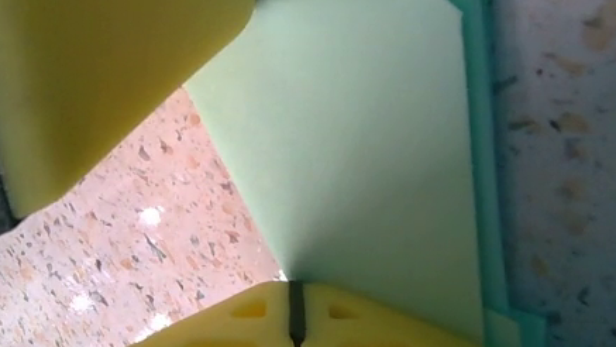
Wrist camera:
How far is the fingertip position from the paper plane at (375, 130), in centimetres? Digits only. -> 3.9
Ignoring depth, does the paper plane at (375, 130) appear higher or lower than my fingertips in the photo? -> higher
